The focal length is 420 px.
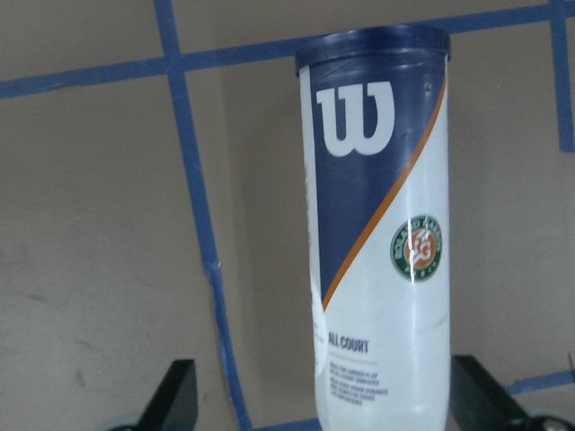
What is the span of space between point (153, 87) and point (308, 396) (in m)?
0.217

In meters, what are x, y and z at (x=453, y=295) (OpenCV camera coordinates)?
(0.107, 0.051, 0.272)

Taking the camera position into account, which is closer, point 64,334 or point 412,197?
point 412,197

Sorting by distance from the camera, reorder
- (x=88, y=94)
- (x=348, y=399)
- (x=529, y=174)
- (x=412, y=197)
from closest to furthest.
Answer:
(x=412, y=197) < (x=348, y=399) < (x=88, y=94) < (x=529, y=174)

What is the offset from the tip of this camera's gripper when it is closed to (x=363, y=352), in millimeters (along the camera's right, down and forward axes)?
(23, 7, 39)

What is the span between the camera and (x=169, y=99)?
0.246m

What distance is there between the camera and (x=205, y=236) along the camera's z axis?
0.257 m

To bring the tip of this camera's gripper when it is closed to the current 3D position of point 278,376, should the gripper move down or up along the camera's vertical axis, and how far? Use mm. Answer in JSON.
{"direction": "down", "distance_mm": 46}

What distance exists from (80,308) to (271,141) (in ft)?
0.515

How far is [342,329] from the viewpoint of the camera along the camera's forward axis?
0.202m

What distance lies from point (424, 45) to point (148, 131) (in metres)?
0.159

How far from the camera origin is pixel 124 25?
0.239 m

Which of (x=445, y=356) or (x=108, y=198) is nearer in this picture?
(x=445, y=356)

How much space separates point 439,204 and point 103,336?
0.214 m

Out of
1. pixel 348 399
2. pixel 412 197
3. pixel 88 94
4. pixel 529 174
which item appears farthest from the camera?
pixel 529 174

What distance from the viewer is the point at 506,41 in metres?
0.253

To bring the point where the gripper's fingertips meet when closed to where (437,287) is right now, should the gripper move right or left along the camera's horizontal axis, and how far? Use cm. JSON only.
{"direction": "right", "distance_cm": 5.7}

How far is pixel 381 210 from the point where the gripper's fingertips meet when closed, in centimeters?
7.3

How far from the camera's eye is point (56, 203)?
0.249 meters

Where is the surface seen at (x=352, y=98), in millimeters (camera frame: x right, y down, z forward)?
(28, -52, 182)

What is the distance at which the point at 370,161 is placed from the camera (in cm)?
18.5

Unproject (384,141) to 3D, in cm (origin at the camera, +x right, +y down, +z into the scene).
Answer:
(4.2, -3.3, 18.2)

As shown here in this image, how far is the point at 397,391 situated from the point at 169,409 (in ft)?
0.397

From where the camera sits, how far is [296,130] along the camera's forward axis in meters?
0.253

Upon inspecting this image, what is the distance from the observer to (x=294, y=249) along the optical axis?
26.2 cm

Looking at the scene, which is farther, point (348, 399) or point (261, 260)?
point (261, 260)

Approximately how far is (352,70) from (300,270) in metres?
0.130
